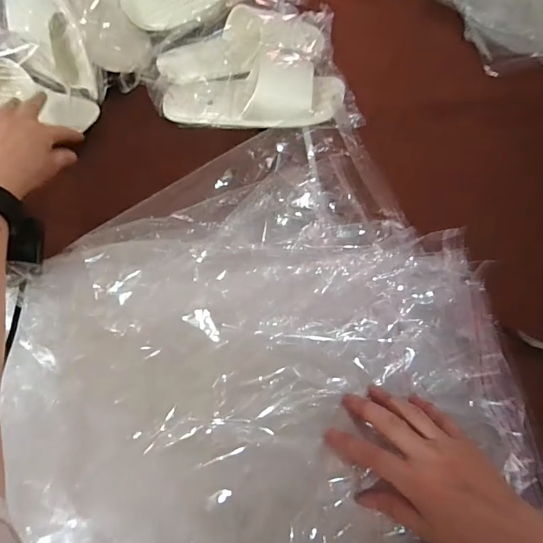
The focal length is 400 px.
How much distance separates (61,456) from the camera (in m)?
0.34

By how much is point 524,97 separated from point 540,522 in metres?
0.60

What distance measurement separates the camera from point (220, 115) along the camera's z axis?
55.6 centimetres

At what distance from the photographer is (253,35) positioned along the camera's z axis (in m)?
0.56

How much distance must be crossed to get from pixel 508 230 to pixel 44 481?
653 mm

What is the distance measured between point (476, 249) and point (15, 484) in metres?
0.66

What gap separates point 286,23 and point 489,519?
62.9 centimetres

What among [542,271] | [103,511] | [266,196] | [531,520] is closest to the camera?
[531,520]

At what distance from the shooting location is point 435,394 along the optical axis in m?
0.37

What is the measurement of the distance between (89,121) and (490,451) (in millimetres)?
594

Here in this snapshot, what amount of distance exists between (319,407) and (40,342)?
253mm

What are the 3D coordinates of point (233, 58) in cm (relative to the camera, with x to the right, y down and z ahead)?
(-5.1, -31.1, 59.6)

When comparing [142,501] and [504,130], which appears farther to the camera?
[504,130]

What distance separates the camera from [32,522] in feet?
1.00

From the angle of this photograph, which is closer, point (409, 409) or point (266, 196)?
point (409, 409)

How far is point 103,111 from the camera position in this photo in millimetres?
560

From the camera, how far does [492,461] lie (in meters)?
0.32

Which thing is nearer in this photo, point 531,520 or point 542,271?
point 531,520

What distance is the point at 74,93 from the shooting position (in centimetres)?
58.7

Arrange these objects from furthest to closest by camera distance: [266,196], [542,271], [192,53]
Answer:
[192,53] → [542,271] → [266,196]

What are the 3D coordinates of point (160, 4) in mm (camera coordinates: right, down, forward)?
(-161, -399, 620)

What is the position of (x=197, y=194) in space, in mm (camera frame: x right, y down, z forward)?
(-72, -78, 414)

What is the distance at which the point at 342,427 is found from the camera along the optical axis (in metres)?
0.35
